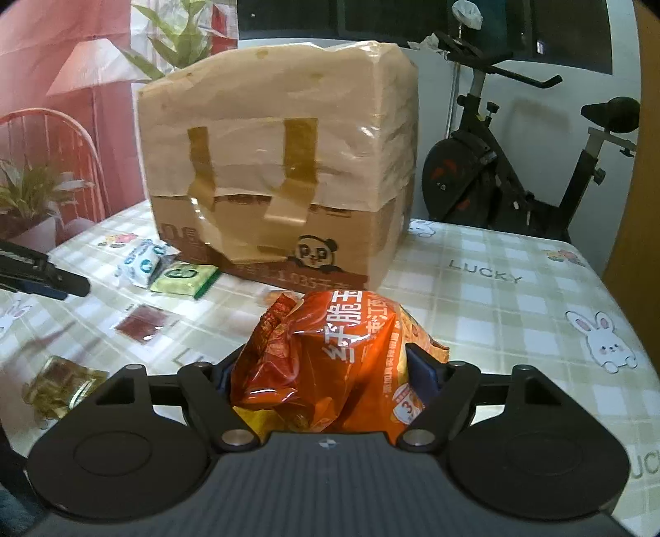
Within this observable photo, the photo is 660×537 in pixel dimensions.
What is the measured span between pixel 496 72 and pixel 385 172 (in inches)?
49.71

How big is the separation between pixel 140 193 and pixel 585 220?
4.866 ft

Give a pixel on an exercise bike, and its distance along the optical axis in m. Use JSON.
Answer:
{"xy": [489, 161], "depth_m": 1.028}

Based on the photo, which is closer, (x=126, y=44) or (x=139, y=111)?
(x=139, y=111)

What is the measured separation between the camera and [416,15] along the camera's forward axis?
119.9 centimetres

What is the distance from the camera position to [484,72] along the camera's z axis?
0.916 meters

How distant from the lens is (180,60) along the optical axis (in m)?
0.593

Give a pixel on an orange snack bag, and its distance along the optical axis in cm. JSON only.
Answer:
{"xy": [330, 354], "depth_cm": 11.2}

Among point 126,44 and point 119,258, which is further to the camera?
point 126,44

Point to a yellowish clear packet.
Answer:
[62, 381]

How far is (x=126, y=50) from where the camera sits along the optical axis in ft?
1.477

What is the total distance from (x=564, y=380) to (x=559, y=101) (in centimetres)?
127.8

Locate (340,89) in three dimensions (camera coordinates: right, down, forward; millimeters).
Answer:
(8, -126, 184)

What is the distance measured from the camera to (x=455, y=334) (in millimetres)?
238

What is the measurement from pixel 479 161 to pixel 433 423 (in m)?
1.257

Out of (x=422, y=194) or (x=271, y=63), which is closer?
(x=271, y=63)

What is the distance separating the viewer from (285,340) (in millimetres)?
120

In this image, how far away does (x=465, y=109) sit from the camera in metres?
1.068

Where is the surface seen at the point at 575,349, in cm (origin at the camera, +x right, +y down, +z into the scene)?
(22.0, 6.8, 20.2)

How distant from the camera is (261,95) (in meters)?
0.204
